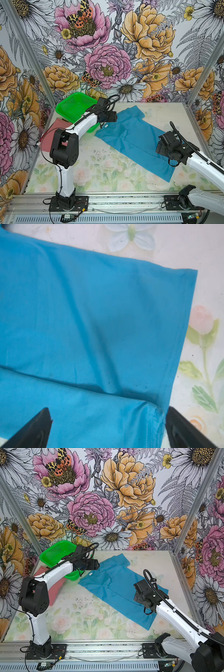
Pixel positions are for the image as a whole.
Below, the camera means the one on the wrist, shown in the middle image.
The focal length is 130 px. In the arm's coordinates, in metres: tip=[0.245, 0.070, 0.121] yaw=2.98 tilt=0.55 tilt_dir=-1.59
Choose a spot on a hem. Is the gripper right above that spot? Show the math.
Hem: at (182, 340)
Going straight down, the gripper lands at: (113, 380)
Error right in the picture ≈ 0.118 m
Error up in the picture ≈ 0.062 m
Picture right, in the arm's axes = (cos(yaw), sin(yaw)) = (cos(2.98), sin(2.98)) = (-0.987, 0.161)
Picture up, in the arm's axes = (-sin(yaw), cos(yaw)) = (-0.161, -0.987)
Move = error right * picture right + error up * picture up = 0.118 * (-0.987, 0.161) + 0.062 * (-0.161, -0.987) = (-0.126, -0.042) m
Goal = tip + move = (0.245, 0.070) + (-0.126, -0.042) = (0.119, 0.028) m
Length of the move = sqrt((-0.126)^2 + (-0.042)^2) = 0.133 m
Lined up (within 0.02 m)? 0.133 >= 0.02, so no
